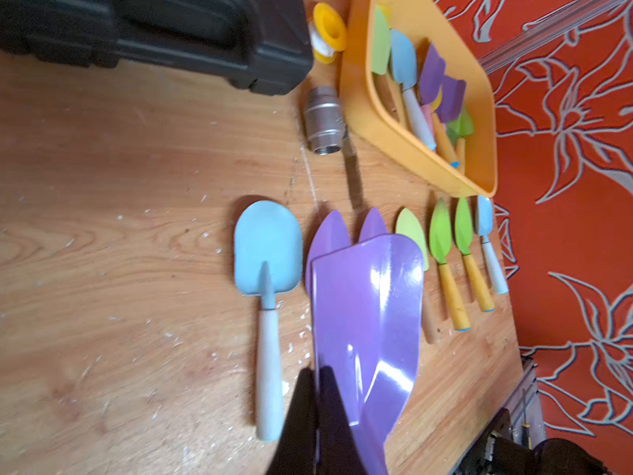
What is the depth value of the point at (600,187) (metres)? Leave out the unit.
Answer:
0.572
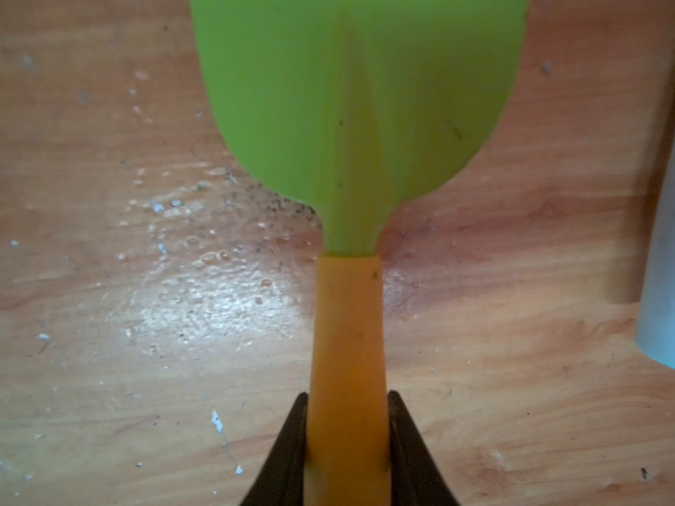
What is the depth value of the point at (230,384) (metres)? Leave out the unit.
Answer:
0.125
